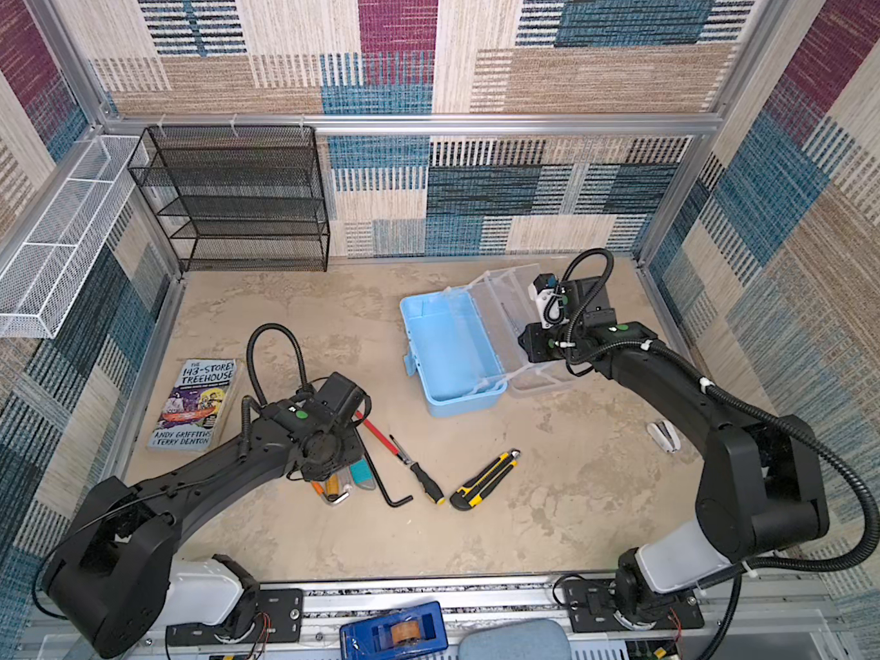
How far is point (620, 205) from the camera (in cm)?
116.3
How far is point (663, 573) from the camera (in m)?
0.617
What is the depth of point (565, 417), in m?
0.962
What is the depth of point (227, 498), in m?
0.516
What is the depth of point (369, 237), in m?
1.222
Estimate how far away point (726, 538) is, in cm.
47.2
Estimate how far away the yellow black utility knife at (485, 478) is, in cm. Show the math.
Physical size ≈ 16.4 cm
Edges: (454, 509), (516, 447)
Size in the image = √((516 − 454)² + (509 − 447)²) = 88 px
Focal length ≈ 490 px
Distance from the camera = focal length × physical size / size in the image = 490 × 16.4 / 88 = 91.3 cm
